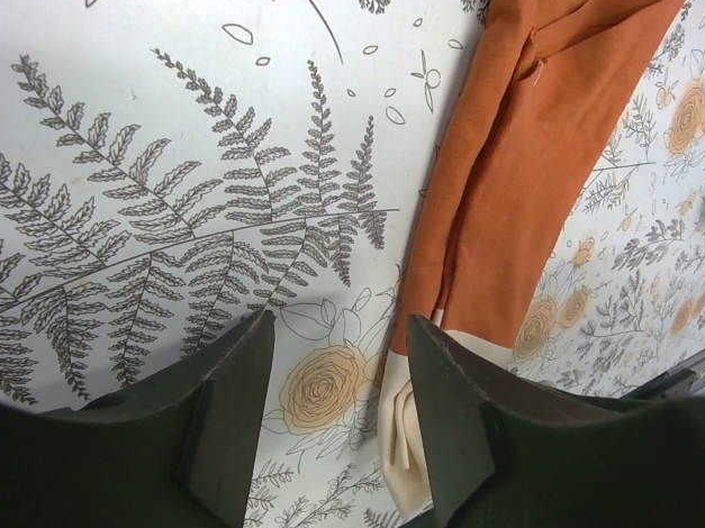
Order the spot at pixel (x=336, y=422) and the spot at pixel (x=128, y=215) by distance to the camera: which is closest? the spot at pixel (x=128, y=215)
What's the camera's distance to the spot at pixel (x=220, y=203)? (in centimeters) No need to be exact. about 13cm
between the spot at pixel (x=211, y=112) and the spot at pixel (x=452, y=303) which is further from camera the spot at pixel (x=452, y=303)
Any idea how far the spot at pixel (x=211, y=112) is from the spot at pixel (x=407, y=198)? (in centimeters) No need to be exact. about 8cm
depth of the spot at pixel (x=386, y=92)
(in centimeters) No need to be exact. about 15cm
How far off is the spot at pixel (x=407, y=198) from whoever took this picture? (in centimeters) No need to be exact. about 17cm
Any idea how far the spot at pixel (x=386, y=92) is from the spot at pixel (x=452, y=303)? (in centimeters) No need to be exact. about 9cm
